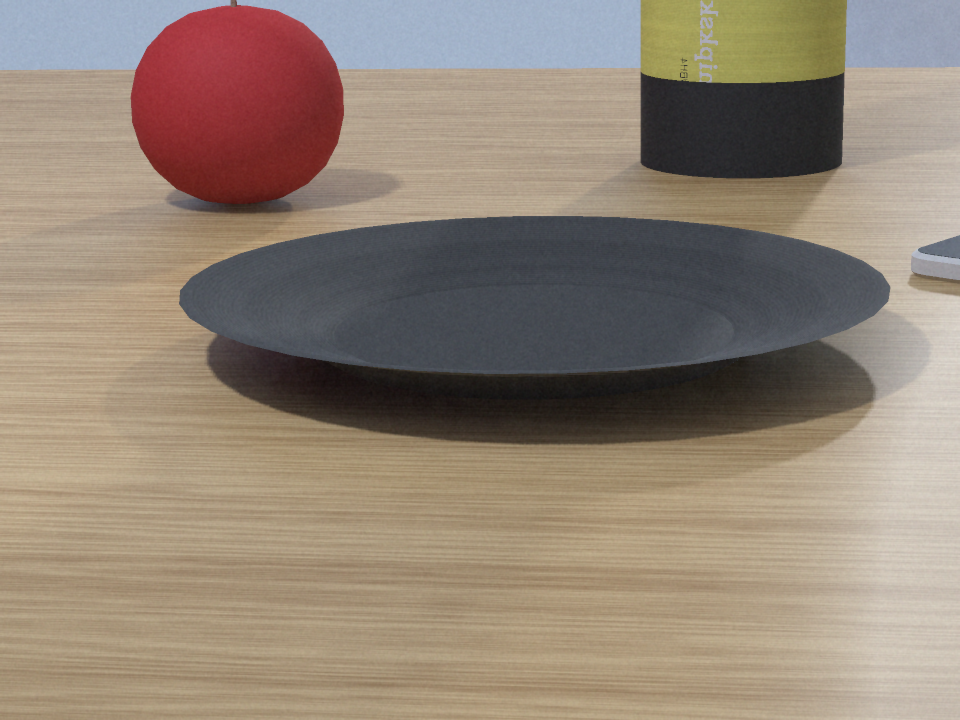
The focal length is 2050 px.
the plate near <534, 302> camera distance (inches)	25
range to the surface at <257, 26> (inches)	31
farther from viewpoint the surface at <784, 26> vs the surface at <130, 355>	surface at <784, 26>
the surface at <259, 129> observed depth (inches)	31
